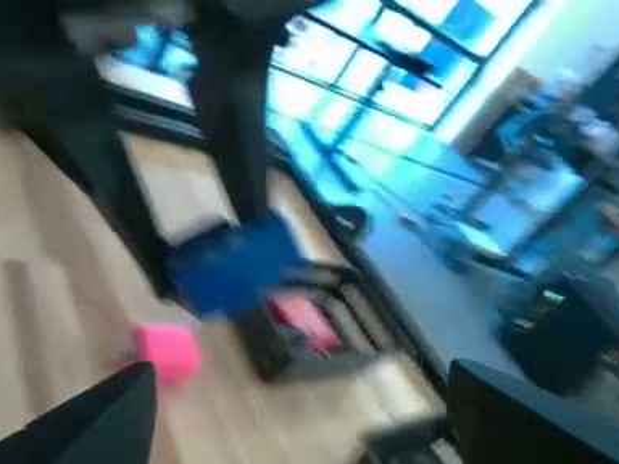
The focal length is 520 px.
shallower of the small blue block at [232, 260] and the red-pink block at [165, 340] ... small blue block
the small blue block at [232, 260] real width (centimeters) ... 3.4
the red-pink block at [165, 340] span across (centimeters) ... 4.5
